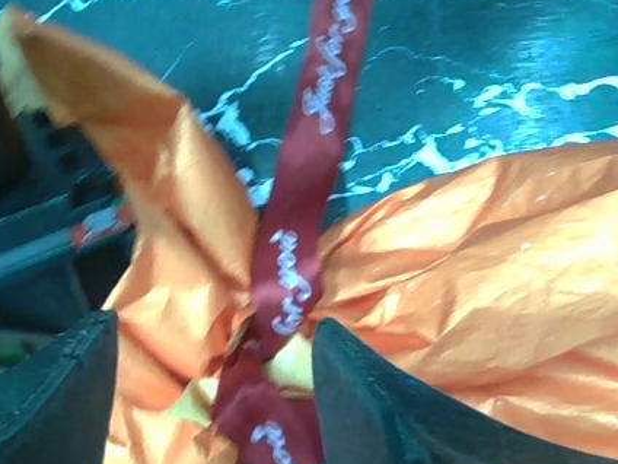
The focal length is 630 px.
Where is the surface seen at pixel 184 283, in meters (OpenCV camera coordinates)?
(-0.044, 0.018, 0.217)

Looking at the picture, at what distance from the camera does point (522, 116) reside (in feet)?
0.859

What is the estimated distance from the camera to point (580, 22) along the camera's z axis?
26.3 cm

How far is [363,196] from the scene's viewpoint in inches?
10.44

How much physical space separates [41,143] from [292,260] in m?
0.096

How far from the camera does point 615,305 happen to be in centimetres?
19.0

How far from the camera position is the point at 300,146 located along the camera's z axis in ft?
0.872

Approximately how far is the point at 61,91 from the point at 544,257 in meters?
0.175

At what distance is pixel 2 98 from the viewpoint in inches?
7.22

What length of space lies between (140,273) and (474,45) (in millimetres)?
162

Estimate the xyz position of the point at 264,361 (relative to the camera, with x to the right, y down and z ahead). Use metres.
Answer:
(-0.016, 0.046, 0.223)

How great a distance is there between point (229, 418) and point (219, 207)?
7.7cm

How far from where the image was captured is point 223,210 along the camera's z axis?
0.231 meters

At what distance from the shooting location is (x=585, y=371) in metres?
0.213

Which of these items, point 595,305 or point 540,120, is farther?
point 540,120

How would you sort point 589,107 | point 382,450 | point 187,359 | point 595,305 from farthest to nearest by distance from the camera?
point 589,107 → point 187,359 → point 595,305 → point 382,450

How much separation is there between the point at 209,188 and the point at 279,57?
7.7cm

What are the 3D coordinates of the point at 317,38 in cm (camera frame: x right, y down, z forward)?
(0.2, -8.2, 27.3)

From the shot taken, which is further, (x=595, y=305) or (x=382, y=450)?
(x=595, y=305)

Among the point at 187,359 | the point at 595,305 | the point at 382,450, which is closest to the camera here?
the point at 382,450

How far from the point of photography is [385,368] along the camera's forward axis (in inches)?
4.28

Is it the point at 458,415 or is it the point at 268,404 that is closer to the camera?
the point at 458,415

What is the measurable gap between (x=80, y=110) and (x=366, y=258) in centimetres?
12.3
